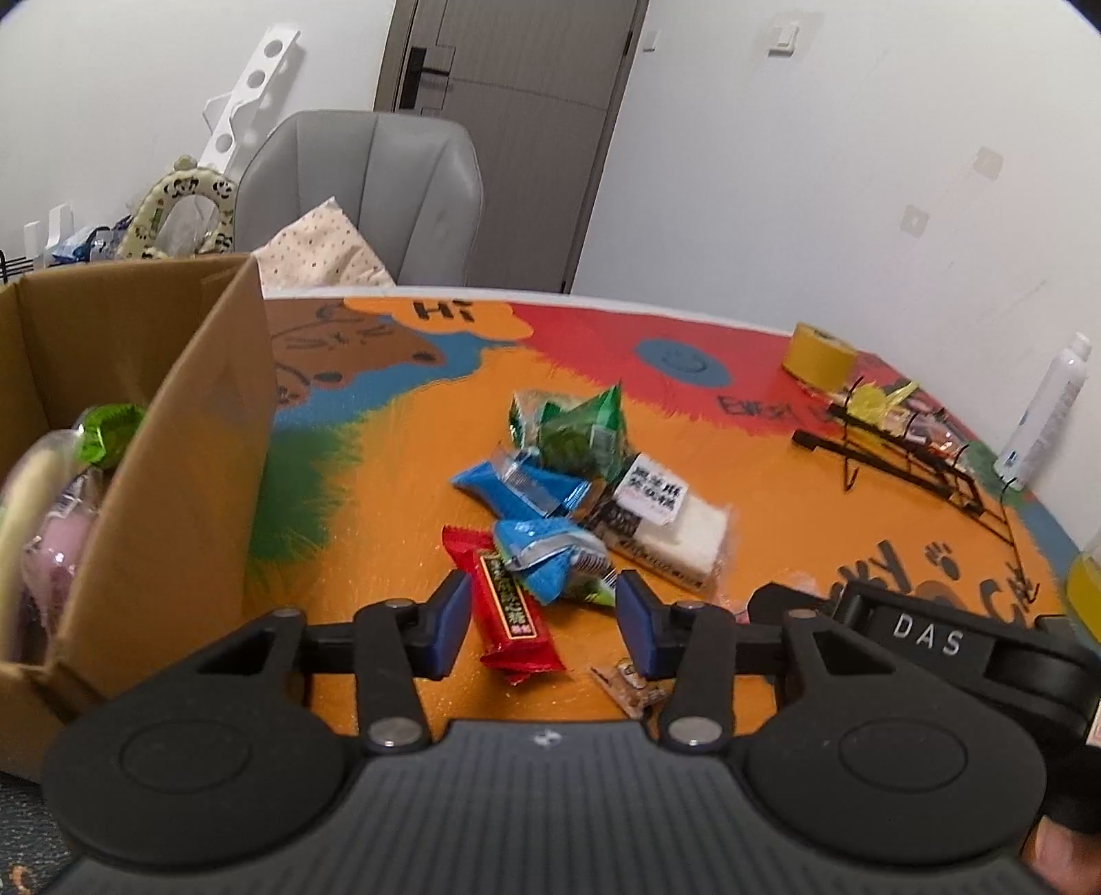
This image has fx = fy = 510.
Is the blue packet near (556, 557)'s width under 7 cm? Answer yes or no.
Yes.

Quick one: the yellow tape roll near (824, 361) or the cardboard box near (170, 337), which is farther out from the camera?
yellow tape roll

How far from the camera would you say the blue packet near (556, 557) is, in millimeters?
190

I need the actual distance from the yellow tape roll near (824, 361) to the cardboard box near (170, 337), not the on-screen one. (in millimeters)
545

